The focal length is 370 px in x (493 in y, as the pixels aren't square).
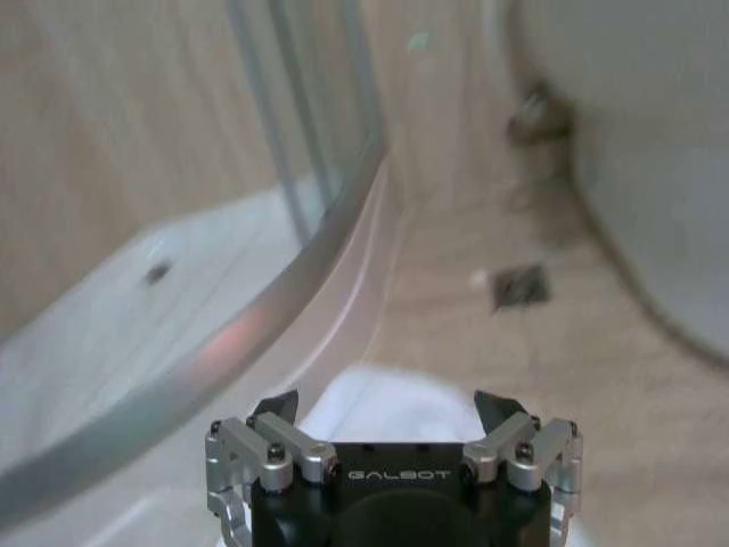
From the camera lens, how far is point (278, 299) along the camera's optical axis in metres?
0.548

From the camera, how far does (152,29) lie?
977 millimetres

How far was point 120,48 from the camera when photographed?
3.316ft

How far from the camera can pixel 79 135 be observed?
42.33 inches

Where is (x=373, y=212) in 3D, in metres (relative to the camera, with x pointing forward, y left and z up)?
(0.824, -0.009, 0.109)

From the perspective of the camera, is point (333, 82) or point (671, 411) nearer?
point (671, 411)

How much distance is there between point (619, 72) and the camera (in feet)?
1.505

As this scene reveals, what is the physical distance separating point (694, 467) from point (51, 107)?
57.45 inches

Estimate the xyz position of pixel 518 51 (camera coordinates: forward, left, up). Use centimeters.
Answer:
(83.9, -33.9, 38.4)

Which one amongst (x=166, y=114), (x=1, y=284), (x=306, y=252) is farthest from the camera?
(x=166, y=114)

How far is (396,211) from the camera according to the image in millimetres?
998

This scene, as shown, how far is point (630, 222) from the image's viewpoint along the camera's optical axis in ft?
1.929

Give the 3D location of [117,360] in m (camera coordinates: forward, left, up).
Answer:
(0.737, 0.502, -0.124)

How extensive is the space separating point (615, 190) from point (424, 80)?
1.539ft

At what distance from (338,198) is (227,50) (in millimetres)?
550

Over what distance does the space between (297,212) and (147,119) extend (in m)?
0.758

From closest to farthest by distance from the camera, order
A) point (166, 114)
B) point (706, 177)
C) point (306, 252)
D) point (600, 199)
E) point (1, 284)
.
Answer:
point (706, 177), point (306, 252), point (600, 199), point (1, 284), point (166, 114)

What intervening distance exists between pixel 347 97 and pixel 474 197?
1.247 feet

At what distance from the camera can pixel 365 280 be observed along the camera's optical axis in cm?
72.4

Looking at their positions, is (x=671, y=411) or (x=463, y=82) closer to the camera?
(x=671, y=411)

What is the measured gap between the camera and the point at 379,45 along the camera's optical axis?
0.894m

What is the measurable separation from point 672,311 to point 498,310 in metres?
0.247
